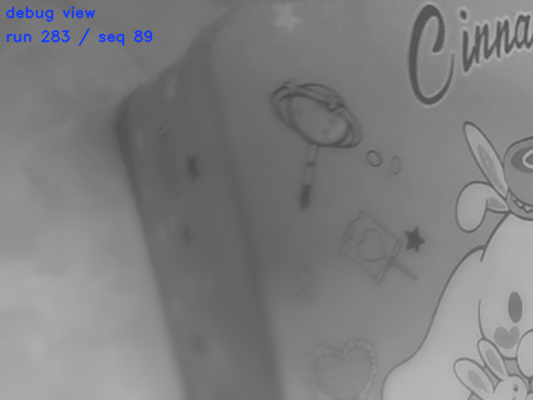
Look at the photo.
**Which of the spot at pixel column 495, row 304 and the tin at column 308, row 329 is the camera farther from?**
spot at pixel column 495, row 304

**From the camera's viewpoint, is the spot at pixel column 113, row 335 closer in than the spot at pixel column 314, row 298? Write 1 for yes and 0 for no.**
0

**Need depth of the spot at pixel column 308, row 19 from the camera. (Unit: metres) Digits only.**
0.13

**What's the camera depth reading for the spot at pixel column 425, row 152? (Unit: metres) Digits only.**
0.14

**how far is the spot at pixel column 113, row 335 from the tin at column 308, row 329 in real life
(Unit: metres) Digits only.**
0.08

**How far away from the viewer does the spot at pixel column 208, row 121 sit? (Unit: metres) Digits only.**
0.12

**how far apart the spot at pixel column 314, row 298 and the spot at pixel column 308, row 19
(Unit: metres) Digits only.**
0.06

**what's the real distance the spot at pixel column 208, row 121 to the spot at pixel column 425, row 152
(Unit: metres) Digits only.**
0.05

